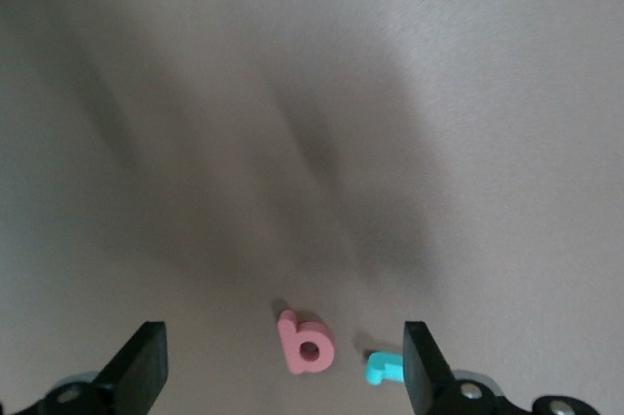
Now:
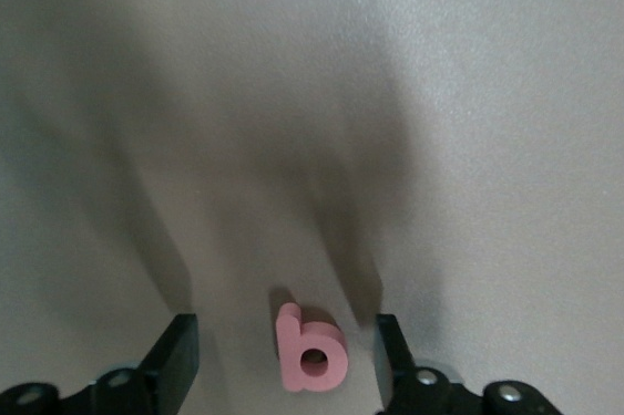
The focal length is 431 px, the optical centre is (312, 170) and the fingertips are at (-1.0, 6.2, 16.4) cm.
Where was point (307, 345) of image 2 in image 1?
[302, 340]
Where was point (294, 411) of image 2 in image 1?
[301, 387]
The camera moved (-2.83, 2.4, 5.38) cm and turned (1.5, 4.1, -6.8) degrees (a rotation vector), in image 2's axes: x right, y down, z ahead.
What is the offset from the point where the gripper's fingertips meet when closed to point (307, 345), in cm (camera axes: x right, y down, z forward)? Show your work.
Match in image 1: (302, 340)
Lens distortion: small
Without the rotation = (302, 340) rotated by (-1.5, -4.1, 6.8) degrees = (250, 350)
Parallax in x = 250 - 307 = -57 px
Pixels from centre = 250 - 312 = -62 px
Depth = (focal length × move right - pixels from centre × move ahead) / parallax = (431 × (-2.83) - (-62) × 5.38) / (-57) = (-1219.73 - (-333.56)) / (-57) = -886.17 / (-57) = 15.5 cm
Right of the camera = (x - centre x) × depth / focal length = (307 - 312) × 15.5 / 431 = -0.2 cm
Down from the camera = (y - centre y) × depth / focal length = (345 - 170) × 15.5 / 431 = 6.3 cm
Offset = (right, down, depth) - fingertips = (-0.2, 6.3, 15.5) - (-1.0, 6.2, 16.4) = (0.8, 0.1, -0.9) cm
Between the fingers? yes
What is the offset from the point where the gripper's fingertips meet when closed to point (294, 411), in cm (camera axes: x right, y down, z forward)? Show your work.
Match in image 1: (301, 387)
Lens distortion: small
Without the rotation = (301, 387) rotated by (-1.5, -4.1, 6.8) degrees = (243, 398)
Parallax in x = 243 - 294 = -51 px
Pixels from centre = 243 - 312 = -69 px
Depth = (focal length × move right - pixels from centre × move ahead) / parallax = (431 × (-2.83) - (-69) × 5.38) / (-51) = (-1219.73 - (-371.22)) / (-51) = -848.51 / (-51) = 16.6 cm
Right of the camera = (x - centre x) × depth / focal length = (294 - 312) × 16.6 / 431 = -0.7 cm
Down from the camera = (y - centre y) × depth / focal length = (411 - 170) × 16.6 / 431 = 9.3 cm
Offset = (right, down, depth) - fingertips = (-0.7, 9.3, 16.6) - (-1.0, 6.2, 16.4) = (0.3, 3.1, 0.2) cm
Between the fingers? no
